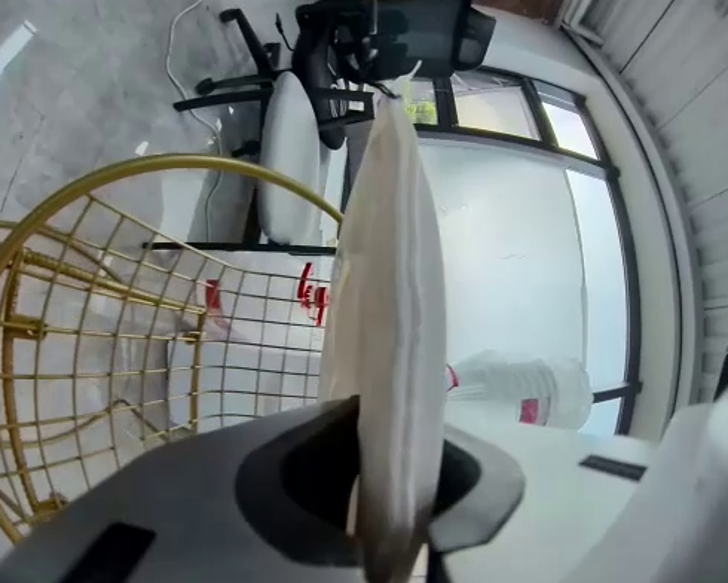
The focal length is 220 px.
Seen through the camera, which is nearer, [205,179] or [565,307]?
[205,179]

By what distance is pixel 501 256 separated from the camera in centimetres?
119.4

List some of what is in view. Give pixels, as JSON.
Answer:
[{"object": "cushion", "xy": [391, 348]}]

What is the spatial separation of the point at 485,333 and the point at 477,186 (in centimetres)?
92.0

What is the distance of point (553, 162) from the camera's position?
1204 millimetres

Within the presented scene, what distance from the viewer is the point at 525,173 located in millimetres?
1248

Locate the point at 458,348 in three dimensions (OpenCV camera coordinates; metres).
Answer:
(0.512, 0.315, 1.151)

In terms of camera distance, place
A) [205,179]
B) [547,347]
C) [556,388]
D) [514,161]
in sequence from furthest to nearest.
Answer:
[514,161], [547,347], [205,179], [556,388]

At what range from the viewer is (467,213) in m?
1.25

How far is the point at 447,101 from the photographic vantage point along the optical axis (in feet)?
4.40

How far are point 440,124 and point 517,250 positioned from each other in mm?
972

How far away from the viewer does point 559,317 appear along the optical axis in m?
1.11

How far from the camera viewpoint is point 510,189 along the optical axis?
124.2 centimetres

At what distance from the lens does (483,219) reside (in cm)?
123.2

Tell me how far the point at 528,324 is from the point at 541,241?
0.54m

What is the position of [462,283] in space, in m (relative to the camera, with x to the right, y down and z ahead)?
(0.554, -0.044, 1.195)

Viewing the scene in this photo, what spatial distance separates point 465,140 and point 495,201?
1.552 ft
